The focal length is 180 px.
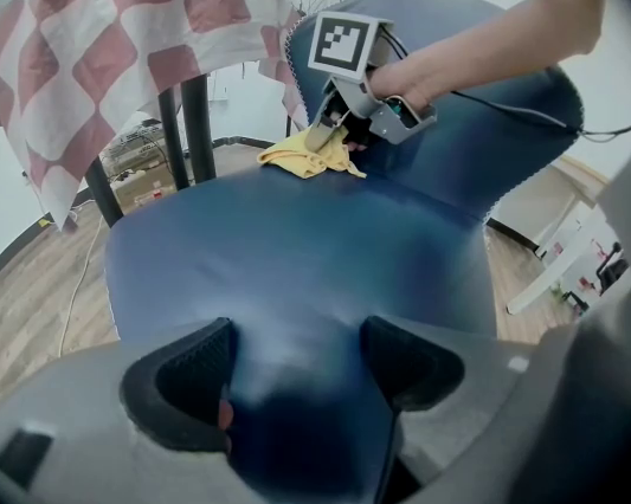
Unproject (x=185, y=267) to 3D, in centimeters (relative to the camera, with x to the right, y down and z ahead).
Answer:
(-10.2, 1.5, 12.1)

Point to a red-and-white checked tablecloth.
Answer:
(102, 39)

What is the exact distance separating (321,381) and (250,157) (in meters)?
1.72

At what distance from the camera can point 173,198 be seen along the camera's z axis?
0.576 ft

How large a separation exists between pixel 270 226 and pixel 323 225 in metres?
0.05

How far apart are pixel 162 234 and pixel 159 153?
138.5 cm

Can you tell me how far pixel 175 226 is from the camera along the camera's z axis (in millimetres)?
147

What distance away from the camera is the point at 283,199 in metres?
0.20

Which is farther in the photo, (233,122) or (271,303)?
(233,122)

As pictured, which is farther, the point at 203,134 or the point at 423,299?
the point at 203,134

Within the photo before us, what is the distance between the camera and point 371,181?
28.0cm

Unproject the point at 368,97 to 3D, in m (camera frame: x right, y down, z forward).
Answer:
(0.057, -0.154, 0.139)

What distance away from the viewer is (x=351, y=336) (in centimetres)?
11.1

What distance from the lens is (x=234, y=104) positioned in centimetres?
134.9

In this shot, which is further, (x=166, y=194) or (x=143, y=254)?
(x=166, y=194)

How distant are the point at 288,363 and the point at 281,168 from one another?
0.876ft

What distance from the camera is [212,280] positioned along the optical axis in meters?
0.12

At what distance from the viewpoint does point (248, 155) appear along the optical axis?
1.45 m
